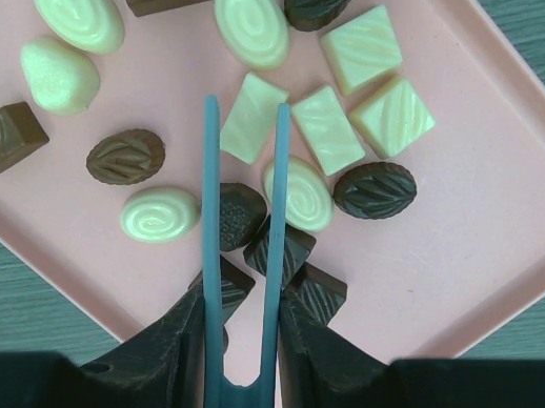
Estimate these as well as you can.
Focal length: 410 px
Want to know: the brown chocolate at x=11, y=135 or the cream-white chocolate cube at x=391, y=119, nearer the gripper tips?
cream-white chocolate cube

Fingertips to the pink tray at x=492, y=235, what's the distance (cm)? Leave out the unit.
12.6

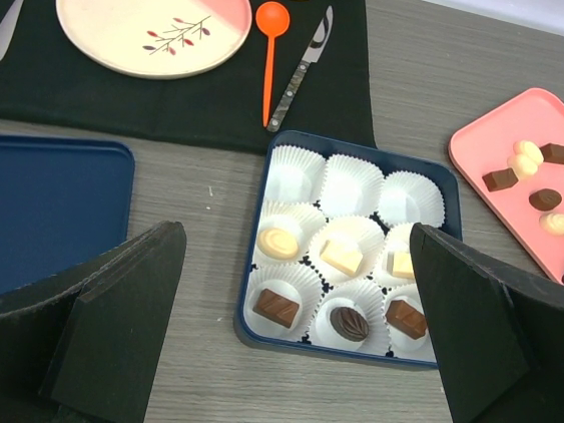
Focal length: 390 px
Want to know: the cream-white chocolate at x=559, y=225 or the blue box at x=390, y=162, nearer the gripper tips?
blue box

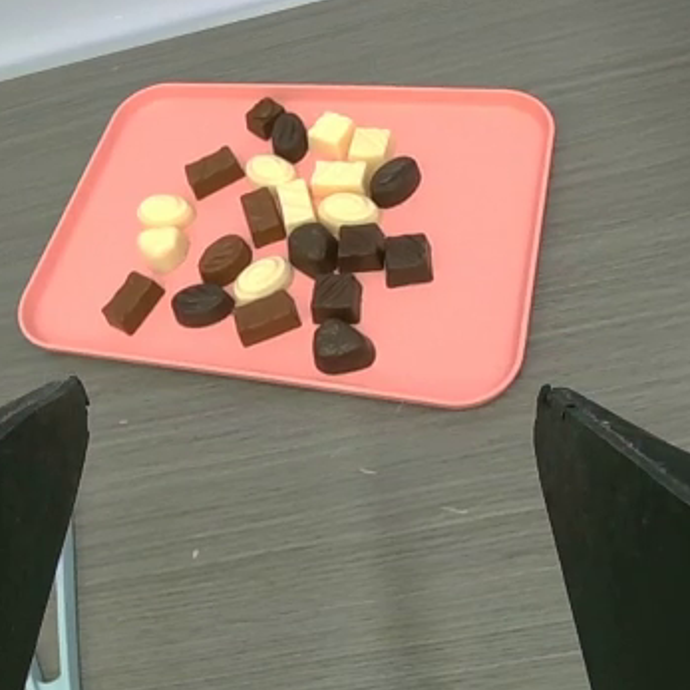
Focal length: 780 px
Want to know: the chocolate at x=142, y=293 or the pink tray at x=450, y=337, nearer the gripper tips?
pink tray

